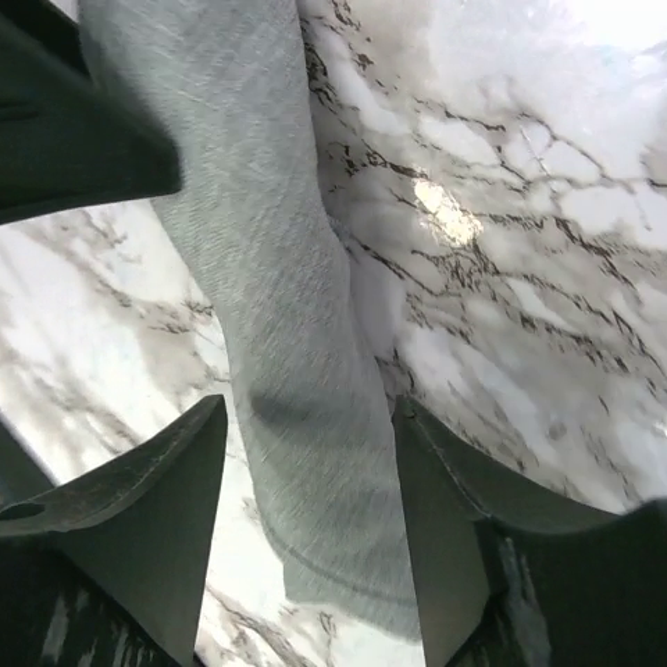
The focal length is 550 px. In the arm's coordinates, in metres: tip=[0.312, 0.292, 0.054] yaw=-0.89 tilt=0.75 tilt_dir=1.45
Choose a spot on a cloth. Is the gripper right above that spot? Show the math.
Cloth: at (214, 70)
Going straight down, the gripper lands at: (331, 393)
Offset right in the picture ~ -0.026 m
Offset up in the picture ~ 0.085 m
Picture right, in the arm's axes = (cos(yaw), sin(yaw)) = (cos(-0.89), sin(-0.89)) = (0.629, -0.777)
Picture up, in the arm's axes = (-sin(yaw), cos(yaw)) = (0.777, 0.629)
Move = offset right * picture right + offset up * picture up = -0.026 * (0.629, -0.777) + 0.085 * (0.777, 0.629) = (0.050, 0.074) m
Target = tip + move = (0.312, 0.292) + (0.050, 0.074) = (0.362, 0.366) m
Distance to move = sqrt(0.050**2 + 0.074**2) = 0.089 m
Lined up (within 0.02 m)? 0.089 >= 0.02, so no
